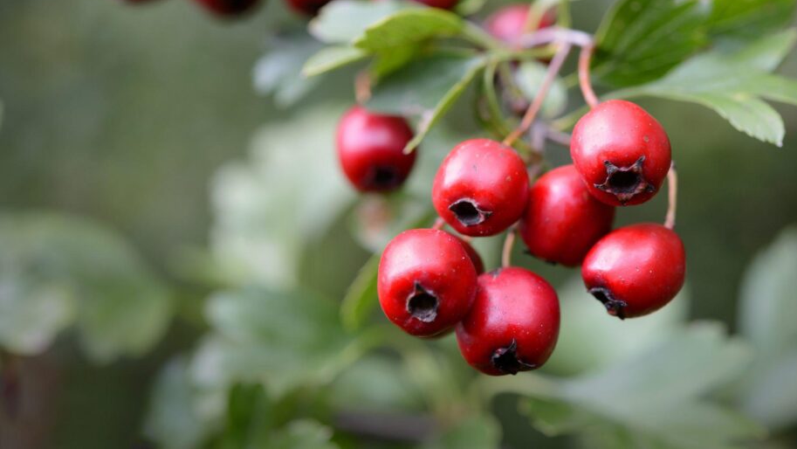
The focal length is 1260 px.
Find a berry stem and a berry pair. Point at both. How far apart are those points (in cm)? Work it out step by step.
Berry stem: pixel (540, 93), depth ≈ 13.1 cm
Berry pair: pixel (468, 302), depth ≈ 11.7 cm
Difference in the image plane ≈ 2.2 cm
Depth difference = 13.1 - 11.7 = 1.4 cm
Distance = √(difference in the image plane² + depth difference²) = √(2.2² + 1.4²) = 2.6 cm
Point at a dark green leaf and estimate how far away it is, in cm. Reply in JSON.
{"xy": [425, 89], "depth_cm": 13.7}
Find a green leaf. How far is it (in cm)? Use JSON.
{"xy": [743, 86], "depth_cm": 13.0}
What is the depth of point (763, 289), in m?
0.202
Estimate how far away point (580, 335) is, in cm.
19.3
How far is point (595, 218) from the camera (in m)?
0.121
